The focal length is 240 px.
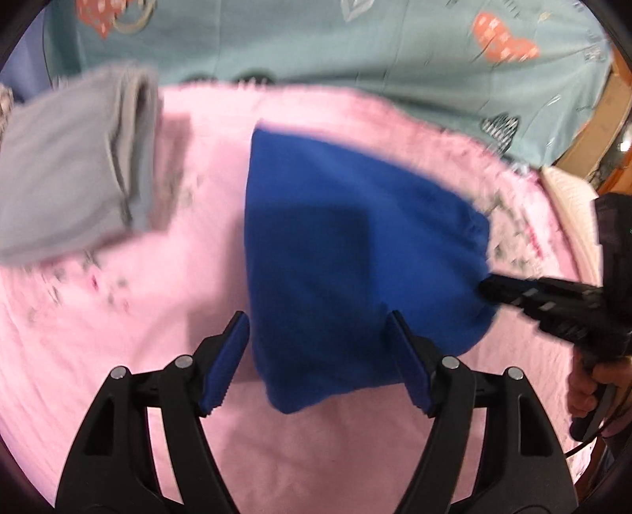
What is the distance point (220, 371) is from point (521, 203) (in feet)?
1.849

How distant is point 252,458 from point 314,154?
9.12 inches

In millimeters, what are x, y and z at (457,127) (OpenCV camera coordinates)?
(260, -230, 348)

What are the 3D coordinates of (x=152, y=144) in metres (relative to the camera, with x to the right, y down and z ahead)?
(-0.120, -0.080, 0.137)

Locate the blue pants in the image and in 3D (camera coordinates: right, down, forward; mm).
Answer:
(336, 245), at (13, -5, 153)

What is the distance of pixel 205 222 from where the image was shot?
18.9 centimetres

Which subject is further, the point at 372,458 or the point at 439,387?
the point at 372,458

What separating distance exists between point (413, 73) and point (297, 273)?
1.130ft

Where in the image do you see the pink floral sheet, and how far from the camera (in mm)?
[118,336], 129 mm

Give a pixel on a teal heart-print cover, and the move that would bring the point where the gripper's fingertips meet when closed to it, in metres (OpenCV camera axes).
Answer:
(356, 48), offset (0.053, -0.305, 0.104)

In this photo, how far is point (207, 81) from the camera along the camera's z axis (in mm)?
248

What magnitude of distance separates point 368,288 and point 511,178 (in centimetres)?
51.3

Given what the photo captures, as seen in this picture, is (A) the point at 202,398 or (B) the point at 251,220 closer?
(A) the point at 202,398

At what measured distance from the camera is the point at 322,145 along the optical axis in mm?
193

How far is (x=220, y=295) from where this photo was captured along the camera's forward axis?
0.544 ft

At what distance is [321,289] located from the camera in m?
0.142

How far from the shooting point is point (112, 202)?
112 millimetres

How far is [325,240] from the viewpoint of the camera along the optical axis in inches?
6.08

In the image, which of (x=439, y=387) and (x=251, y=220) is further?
(x=251, y=220)

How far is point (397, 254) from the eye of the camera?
15.7cm
